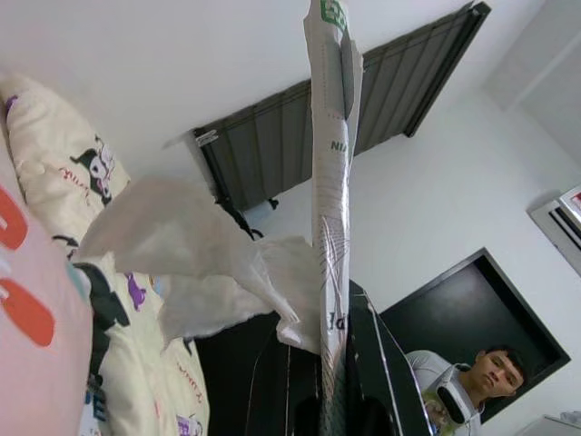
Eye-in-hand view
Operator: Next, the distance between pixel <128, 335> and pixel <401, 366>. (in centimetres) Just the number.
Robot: 64.9
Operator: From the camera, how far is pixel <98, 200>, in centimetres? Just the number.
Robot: 91.2
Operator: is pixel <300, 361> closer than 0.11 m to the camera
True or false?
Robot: True
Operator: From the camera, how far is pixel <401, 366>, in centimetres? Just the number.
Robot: 7.0
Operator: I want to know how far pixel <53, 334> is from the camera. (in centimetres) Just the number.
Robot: 28.6
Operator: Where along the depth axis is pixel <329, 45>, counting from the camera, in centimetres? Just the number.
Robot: 10.4
